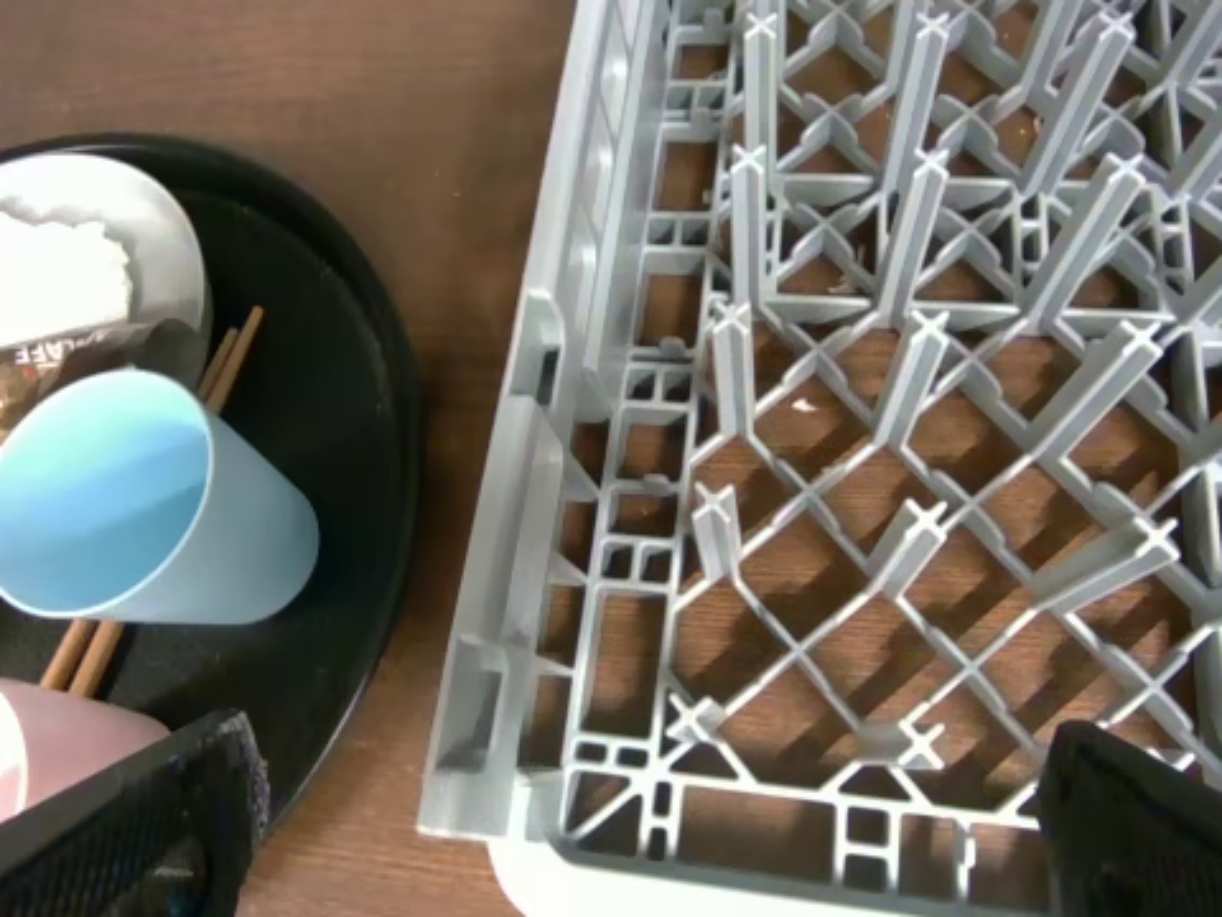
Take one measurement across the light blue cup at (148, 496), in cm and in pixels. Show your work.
Real size ≈ 7.4 cm
Endpoints: (142, 619), (154, 375)
Size in pixels = sqrt((154 - 142)^2 + (619 - 375)^2) = 244 px
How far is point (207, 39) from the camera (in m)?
0.43
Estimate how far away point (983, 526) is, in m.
0.28
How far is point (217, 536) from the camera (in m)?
0.25
